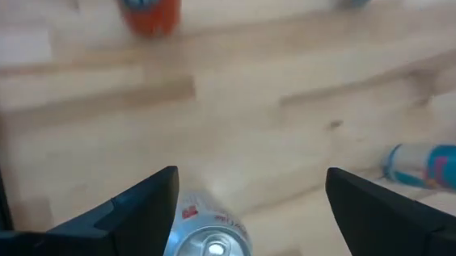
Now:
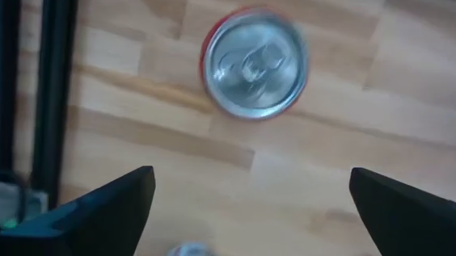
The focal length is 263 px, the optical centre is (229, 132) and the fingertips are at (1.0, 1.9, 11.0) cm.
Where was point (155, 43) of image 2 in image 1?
[59, 22]
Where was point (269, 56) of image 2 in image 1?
out of view
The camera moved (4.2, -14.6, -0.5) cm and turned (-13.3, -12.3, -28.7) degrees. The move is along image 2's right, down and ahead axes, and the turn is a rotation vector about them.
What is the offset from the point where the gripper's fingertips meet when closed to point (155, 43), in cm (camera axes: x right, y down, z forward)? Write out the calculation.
Same point in image 1: (59, 22)
Lens distortion: small
Corrected for the turn = (59, 22) rotated by (13.3, 12.3, 28.7) degrees = (199, -106)
Parallax in y = -106 - 43 = -149 px
Pixels from centre = -106 - 132 = -238 px
Depth = (focal length * move down - pixels from centre * move ahead) / parallax = (263 * (-14.6) - (-238) * (-0.5)) / (-149) = (-3839.8 - 119) / (-149) = -3958.8 / (-149) = 26.6 cm
Right of the camera = (x - centre x) * depth / focal length = (155 - 229) * 26.6 / 263 = -7.5 cm
Down from the camera = (y - centre y) * depth / focal length = (43 - 132) * 26.6 / 263 = -9.0 cm
Offset = (right, down, depth) - fingertips = (-7.5, -9.0, 26.6) - (1.0, 1.9, 11.0) = (-8.5, -10.9, 15.6) cm
If I closed now, would that point be between the fingertips? no
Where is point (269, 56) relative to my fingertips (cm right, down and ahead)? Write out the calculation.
Same point in image 1: out of view, so can't triangulate
Estimated depth ~ 14.1 cm
Right of the camera = (x - centre x) * depth / focal length = (269 - 229) * 14.1 / 263 = 2.1 cm
Down from the camera = (y - centre y) * depth / focal length = (56 - 132) * 14.1 / 263 = -4.1 cm
Offset = (right, down, depth) - fingertips = (2.1, -4.1, 14.1) - (1.0, 1.9, 11.0) = (1.1, -6.0, 3.1) cm
If I closed now, would that point be between the fingertips? no
